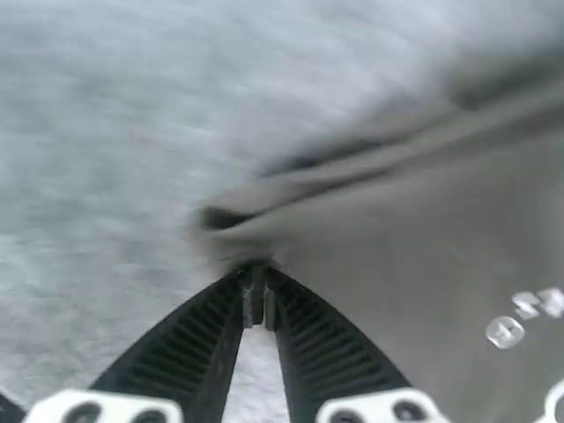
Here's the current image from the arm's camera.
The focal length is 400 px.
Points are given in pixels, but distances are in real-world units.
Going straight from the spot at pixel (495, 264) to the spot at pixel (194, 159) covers one hundred twelve millimetres.
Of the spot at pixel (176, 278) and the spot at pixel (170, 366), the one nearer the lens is the spot at pixel (170, 366).
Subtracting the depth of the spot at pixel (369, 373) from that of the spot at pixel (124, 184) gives fifty-five millimetres.
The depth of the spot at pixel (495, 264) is one hundred forty-two millimetres.
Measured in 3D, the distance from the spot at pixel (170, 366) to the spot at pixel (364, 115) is ninety millimetres.
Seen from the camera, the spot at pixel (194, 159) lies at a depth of one hundred thirty-six millimetres.
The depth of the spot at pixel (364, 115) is one hundred twenty-six millimetres.
